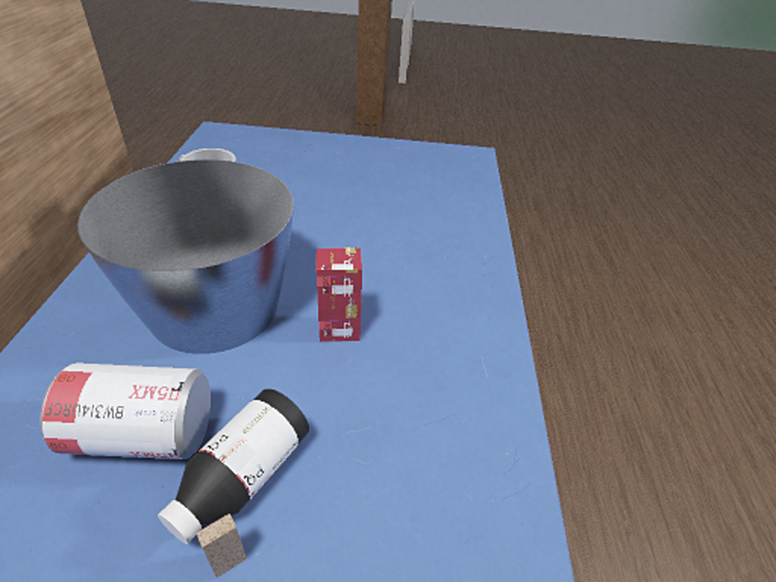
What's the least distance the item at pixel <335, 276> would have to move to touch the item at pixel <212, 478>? 10 cm
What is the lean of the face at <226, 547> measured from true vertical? 0°
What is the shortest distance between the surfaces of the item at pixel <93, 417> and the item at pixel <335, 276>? 12 cm
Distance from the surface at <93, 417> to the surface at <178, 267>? 25 cm
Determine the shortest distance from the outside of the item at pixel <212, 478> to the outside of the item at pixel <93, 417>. 1 cm
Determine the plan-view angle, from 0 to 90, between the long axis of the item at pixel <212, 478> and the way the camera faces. 29°
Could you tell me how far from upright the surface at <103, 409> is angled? 55°
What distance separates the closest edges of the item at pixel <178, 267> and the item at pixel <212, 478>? 8 cm
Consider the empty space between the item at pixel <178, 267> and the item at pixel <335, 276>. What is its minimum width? 3 cm
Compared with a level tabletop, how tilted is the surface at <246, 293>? 79°
